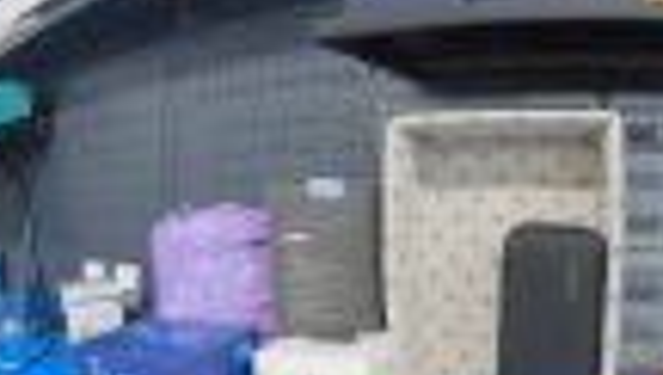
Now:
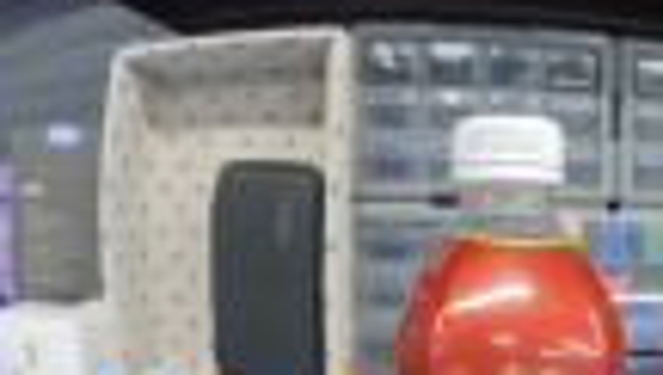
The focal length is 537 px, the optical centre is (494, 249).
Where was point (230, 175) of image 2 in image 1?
[518, 236]
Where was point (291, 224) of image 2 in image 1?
[578, 280]
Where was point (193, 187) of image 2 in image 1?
[467, 238]
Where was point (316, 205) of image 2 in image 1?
[599, 264]
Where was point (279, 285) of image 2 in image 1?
[564, 331]
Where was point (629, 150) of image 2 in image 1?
out of view
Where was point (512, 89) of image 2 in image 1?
out of view
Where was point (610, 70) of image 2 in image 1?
out of view
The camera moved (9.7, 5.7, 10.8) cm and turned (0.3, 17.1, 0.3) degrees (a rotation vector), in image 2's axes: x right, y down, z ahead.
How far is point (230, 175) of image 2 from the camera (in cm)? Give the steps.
In image 1: (518, 236)
Lens distortion: too large to triangulate
Depth ≈ 43.1 cm
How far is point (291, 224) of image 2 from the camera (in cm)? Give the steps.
In image 1: (578, 280)
Lens distortion: too large to triangulate
Depth ≈ 43.9 cm
